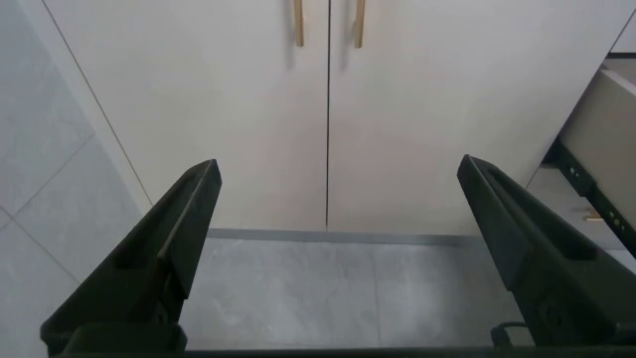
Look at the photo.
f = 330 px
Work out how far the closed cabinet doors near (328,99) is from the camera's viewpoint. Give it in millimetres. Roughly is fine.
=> About 544mm
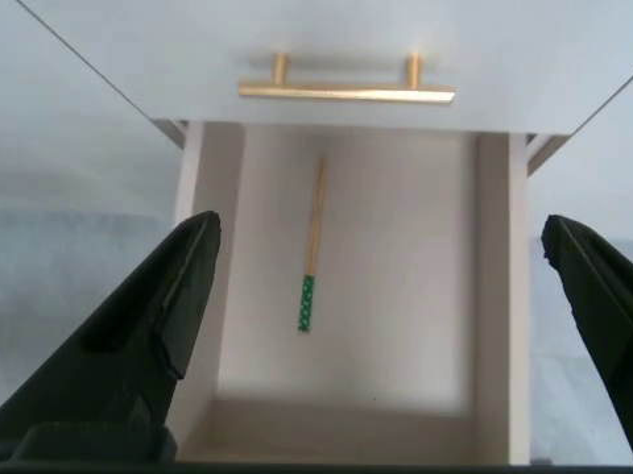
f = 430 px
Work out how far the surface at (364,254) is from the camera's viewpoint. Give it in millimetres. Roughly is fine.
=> About 590mm
